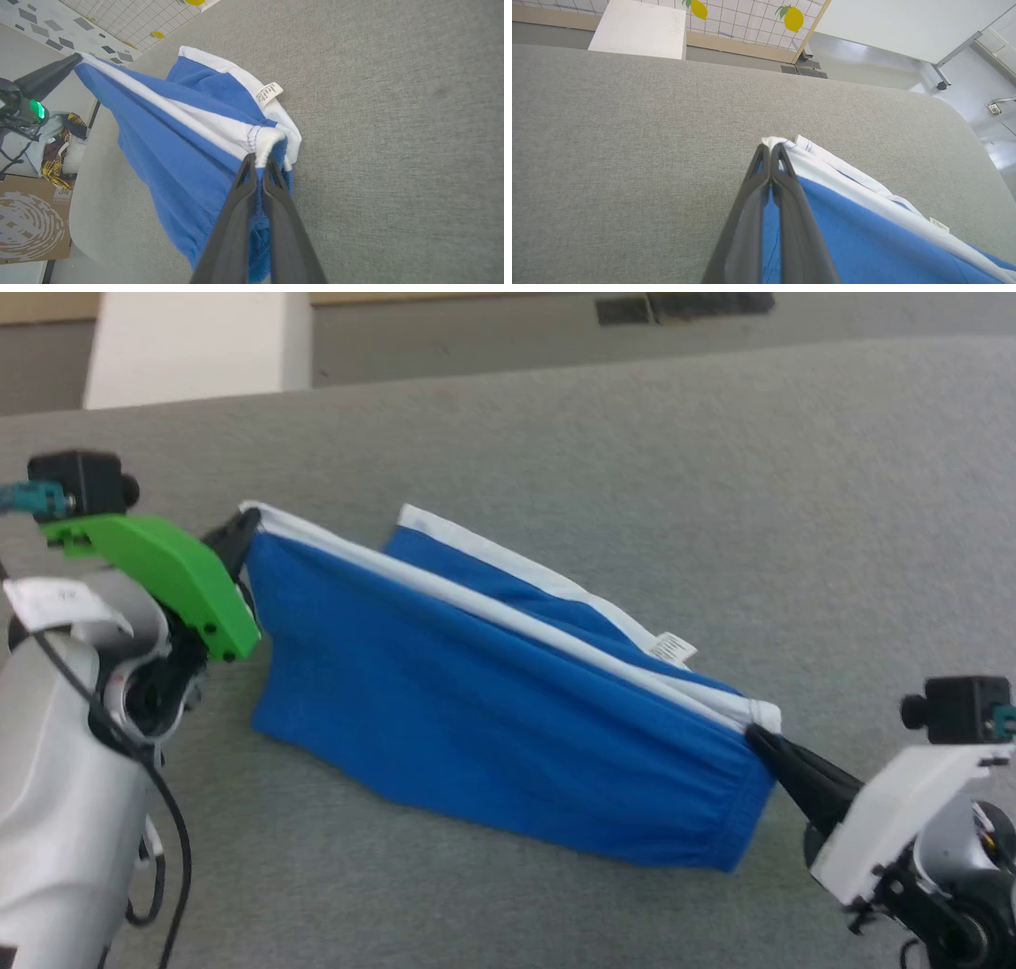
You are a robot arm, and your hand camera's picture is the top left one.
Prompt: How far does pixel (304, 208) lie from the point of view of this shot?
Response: 15.0cm

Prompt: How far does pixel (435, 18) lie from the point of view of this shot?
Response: 13.2cm

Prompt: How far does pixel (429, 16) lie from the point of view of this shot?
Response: 13.5cm

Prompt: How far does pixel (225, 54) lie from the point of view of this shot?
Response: 25.9cm

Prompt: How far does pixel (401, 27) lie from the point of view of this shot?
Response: 14.4cm

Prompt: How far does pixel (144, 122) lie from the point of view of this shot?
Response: 18.2cm

